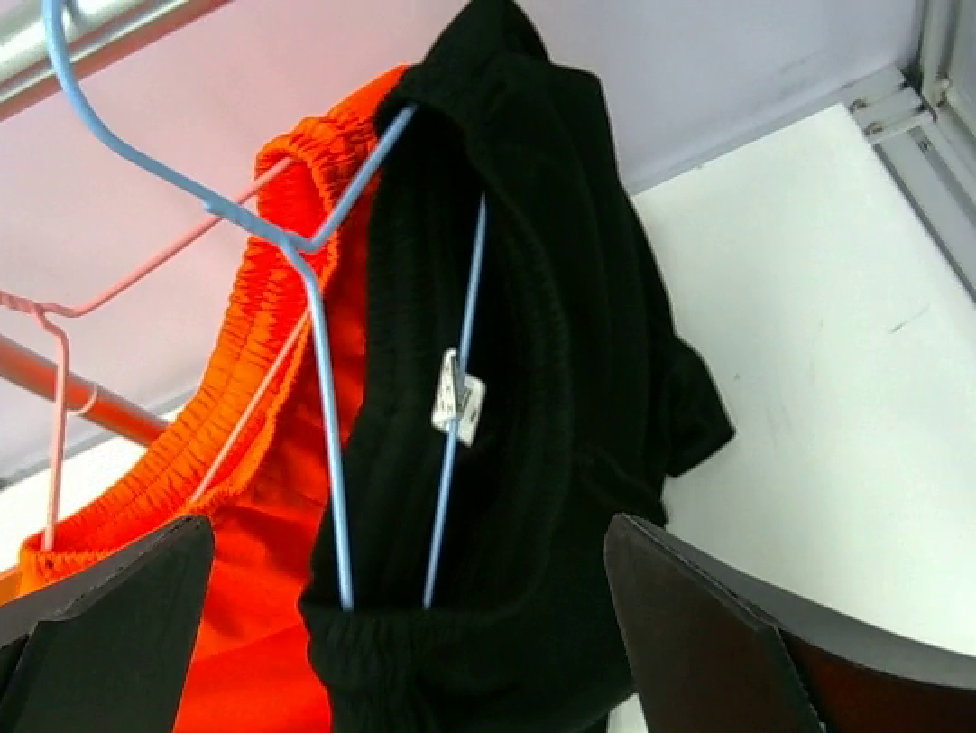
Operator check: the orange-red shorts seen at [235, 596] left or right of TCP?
Left.
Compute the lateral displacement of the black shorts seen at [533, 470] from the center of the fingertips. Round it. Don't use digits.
Right by six centimetres.
